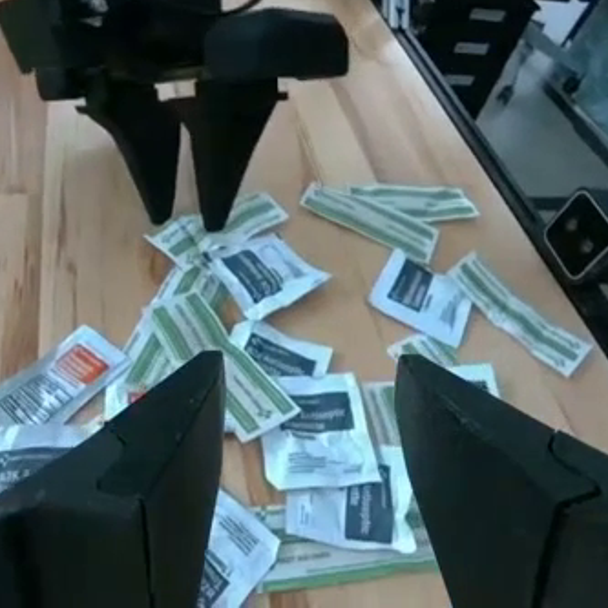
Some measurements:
Input: Does reaching the pale green-and-white strip packet near [428, 203] mean moving the hand left or right?
[A] right [B] left
Output: [A] right
Input: Ignoring left-right and up-down, how far ahead of the fingers along the approach axis is the pale green-and-white strip packet near [428, 203]?
[A] 0.305 m [B] 0.155 m [C] 0.602 m
Output: [A] 0.305 m
